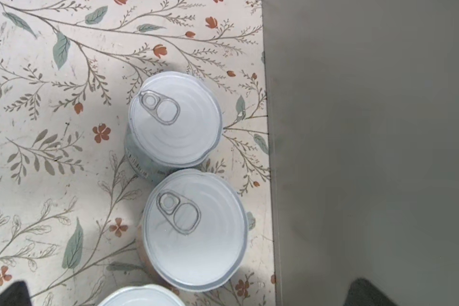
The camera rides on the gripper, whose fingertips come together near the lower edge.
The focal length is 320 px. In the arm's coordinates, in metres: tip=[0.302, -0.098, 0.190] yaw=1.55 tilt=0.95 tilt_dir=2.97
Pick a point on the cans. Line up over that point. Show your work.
Cans: pixel (193, 226)
Going straight down, the gripper lands at: (144, 295)
Error right in the image ≈ 0.031 m
Error up in the image ≈ 0.039 m
Image right, in the arm's axes = (cos(yaw), sin(yaw)) = (cos(1.55), sin(1.55)) = (0.021, 1.000)
Image up, in the arm's axes = (-sin(yaw), cos(yaw)) = (-1.000, 0.021)
Move = error right × image right + error up × image up = 0.031 × (0.021, 1.000) + 0.039 × (-1.000, 0.021) = (-0.038, 0.032) m
Target = tip + move = (0.302, -0.098) + (-0.038, 0.032) = (0.264, -0.066) m
Distance to move = √((-0.038)² + 0.032²) = 0.050 m
Already lined up (within 0.02 m)? 0.050 ≥ 0.02, so no
